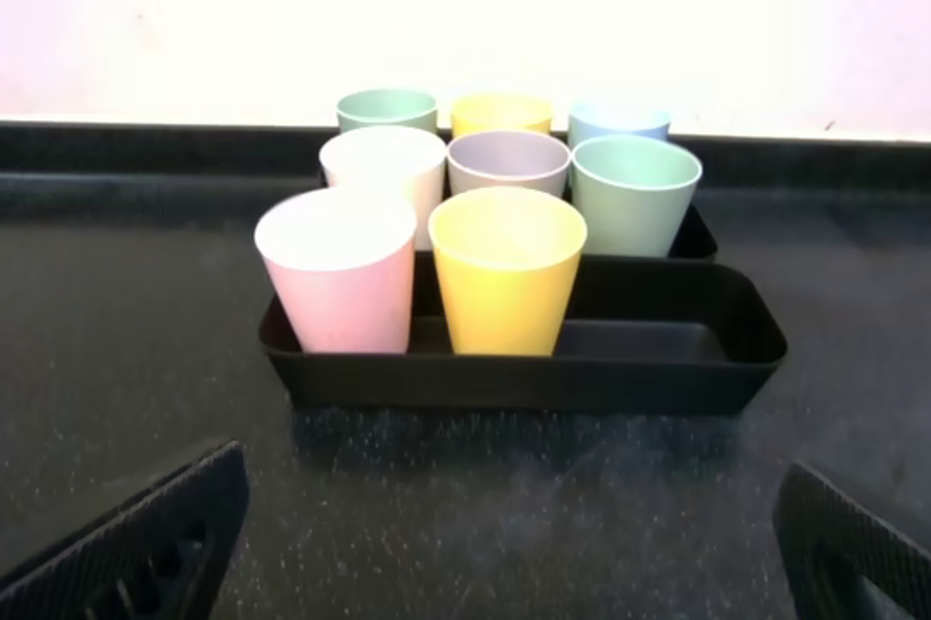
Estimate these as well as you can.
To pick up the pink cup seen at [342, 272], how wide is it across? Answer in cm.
Probably around 6.5 cm.

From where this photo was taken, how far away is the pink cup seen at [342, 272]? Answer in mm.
Estimated at 239 mm.

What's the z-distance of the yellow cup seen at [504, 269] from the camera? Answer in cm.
23.8 cm.

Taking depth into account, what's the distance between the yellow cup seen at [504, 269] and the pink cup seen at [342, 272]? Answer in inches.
Approximately 2.7 in.

